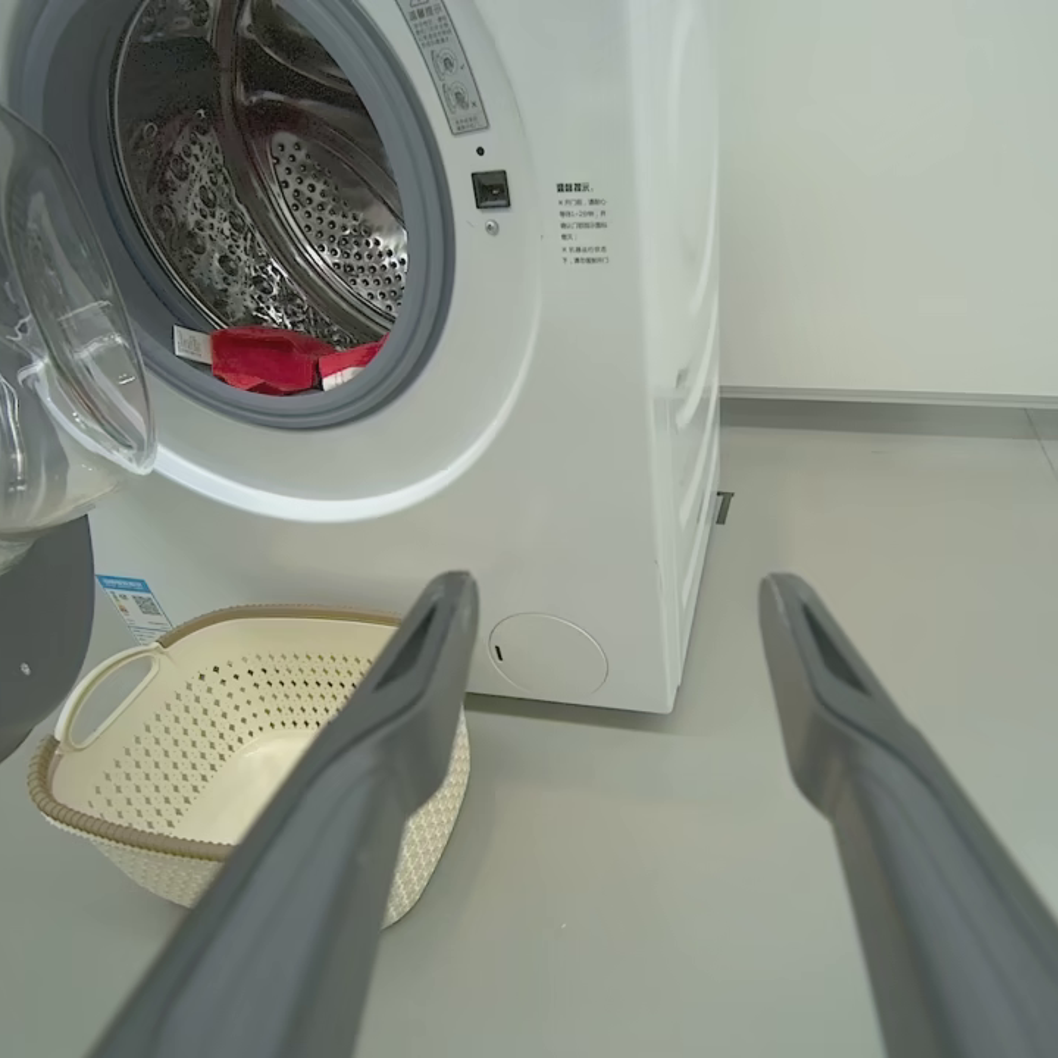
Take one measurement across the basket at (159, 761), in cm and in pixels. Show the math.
Real size: about 24.2 cm
Endpoints: (97, 845), (275, 607)
Size in the image = sqrt((275 - 97)^2 + (845 - 607)^2) = 297 px
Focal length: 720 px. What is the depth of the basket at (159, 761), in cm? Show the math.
Depth = focal length * real size / size in the image = 720 * 24.2 / 297 = 58.7 cm
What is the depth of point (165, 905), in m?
0.578
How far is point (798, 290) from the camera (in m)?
1.012
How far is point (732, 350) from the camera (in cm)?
107.7
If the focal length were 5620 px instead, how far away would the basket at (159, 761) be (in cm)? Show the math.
Depth = focal length * real size / size in the image = 5620 * 24.2 / 297 = 457.9 cm
